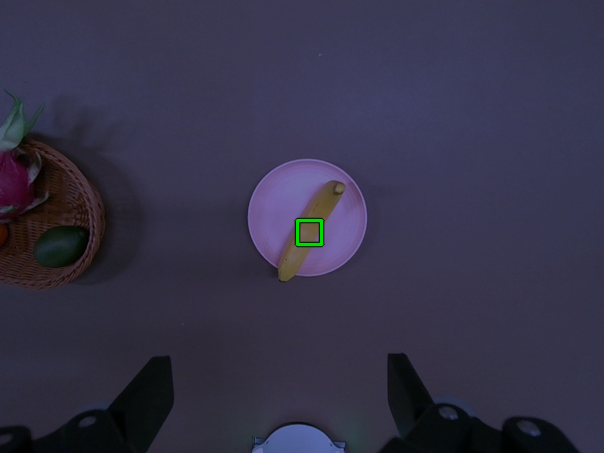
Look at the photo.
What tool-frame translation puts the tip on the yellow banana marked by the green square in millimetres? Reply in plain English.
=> Getting the fingertips onto the yellow banana marked by the green square requires moving 24 mm to the right, 4 mm up and 420 mm forward.
